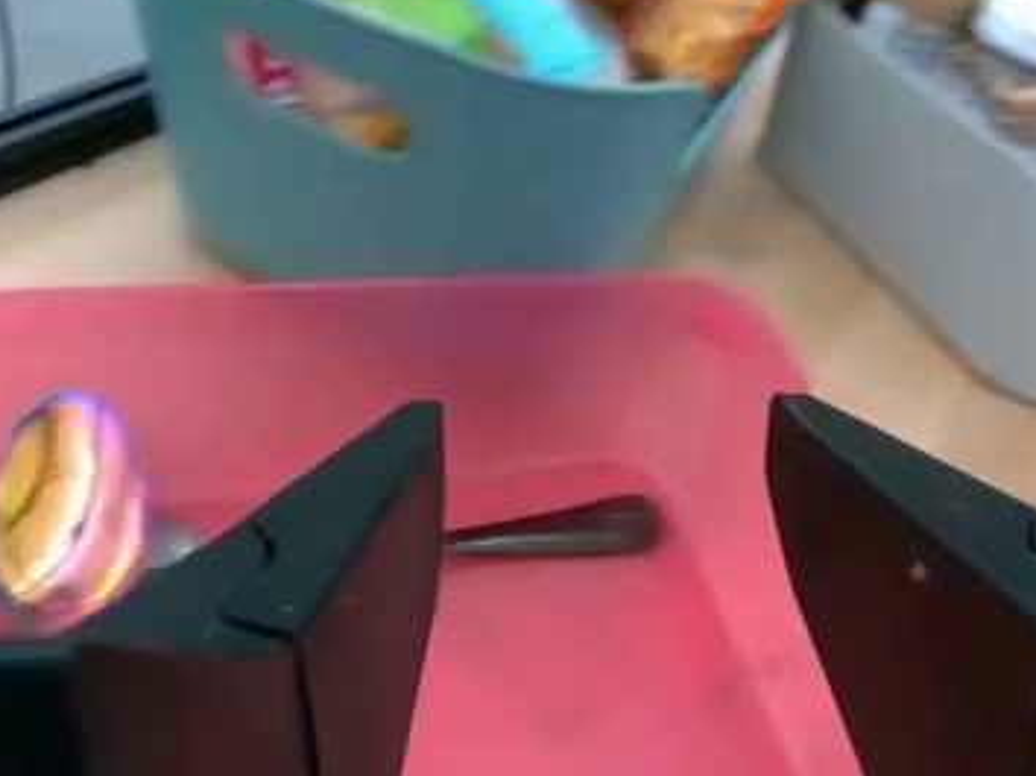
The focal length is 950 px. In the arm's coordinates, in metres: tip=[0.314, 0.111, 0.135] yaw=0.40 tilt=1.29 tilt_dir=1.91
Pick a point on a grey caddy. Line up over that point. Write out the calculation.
Grey caddy: pixel (1034, 226)
Spot straight below the gripper: below the image
Error right in the image ≈ 0.181 m
Error up in the image ≈ 0.187 m
Image right, in the arm's axes = (cos(yaw), sin(yaw)) = (cos(0.40), sin(0.40)) = (0.921, 0.389)
Image up, in the arm's axes = (-sin(yaw), cos(yaw)) = (-0.389, 0.921)
Move = error right × image right + error up × image up = 0.181 × (0.921, 0.389) + 0.187 × (-0.389, 0.921) = (0.094, 0.243) m
New position = tip + move = (0.314, 0.111) + (0.094, 0.243) = (0.408, 0.354) m
Distance to move = √(0.094² + 0.243²) = 0.261 m
Lined up before the move (within 0.02 m)? 0.261 ≥ 0.02, so no
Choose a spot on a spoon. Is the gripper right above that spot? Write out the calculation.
Spoon: pixel (577, 531)
Spot straight below the gripper: below the image
Error right in the image ≈ 0.038 m
Error up in the image ≈ 0.092 m
Image right, in the arm's axes = (cos(yaw), sin(yaw)) = (cos(0.40), sin(0.40)) = (0.921, 0.389)
Image up, in the arm's axes = (-sin(yaw), cos(yaw)) = (-0.389, 0.921)
Move = error right × image right + error up × image up = 0.038 × (0.921, 0.389) + 0.092 × (-0.389, 0.921) = (-0.001, 0.100) m
New position = tip + move = (0.314, 0.111) + (-0.001, 0.100) = (0.313, 0.211) m
Distance to move = √((-0.001)² + 0.100²) = 0.100 m
Lined up (within 0.02 m)? 0.100 ≥ 0.02, so no
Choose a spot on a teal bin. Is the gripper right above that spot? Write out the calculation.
Teal bin: pixel (443, 136)
Spot straight below the gripper: below the image
Error right in the image ≈ -0.020 m
Error up in the image ≈ 0.128 m
Image right, in the arm's axes = (cos(yaw), sin(yaw)) = (cos(0.40), sin(0.40)) = (0.921, 0.389)
Image up, in the arm's axes = (-sin(yaw), cos(yaw)) = (-0.389, 0.921)
Move = error right × image right + error up × image up = -0.020 × (0.921, 0.389) + 0.128 × (-0.389, 0.921) = (-0.068, 0.110) m
New position = tip + move = (0.314, 0.111) + (-0.068, 0.110) = (0.246, 0.221) m
Distance to move = √((-0.068)² + 0.110²) = 0.129 m
Lined up (within 0.02 m)? 0.129 ≥ 0.02, so no
